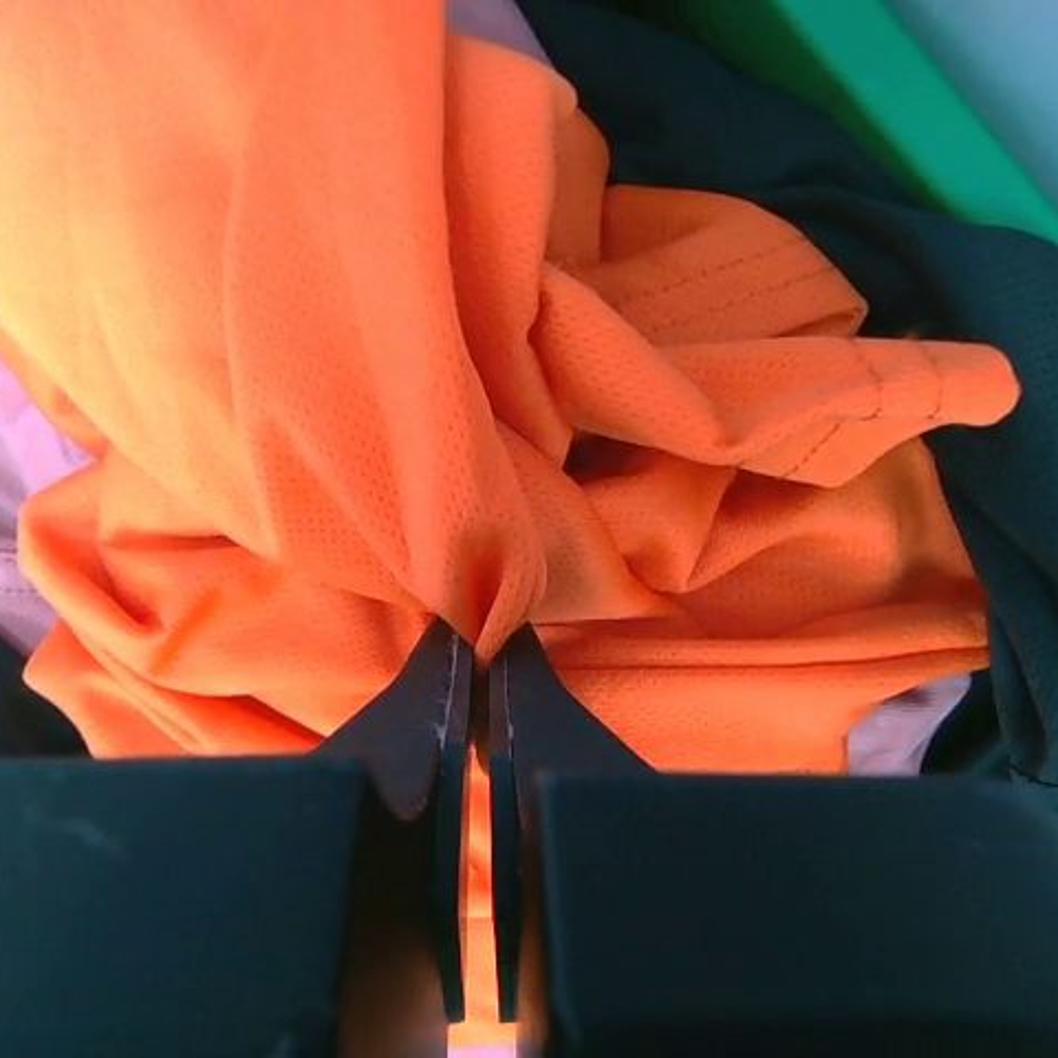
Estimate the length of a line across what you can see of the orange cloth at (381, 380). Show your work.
Real size: about 15.5 cm
Edge pixels: (13, 371), (1014, 396)
Size in pixels = sqrt((1014 - 13)^2 + (396 - 371)^2) = 1001 px
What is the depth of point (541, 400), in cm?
12.0
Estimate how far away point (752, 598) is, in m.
0.151
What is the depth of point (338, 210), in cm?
10.8
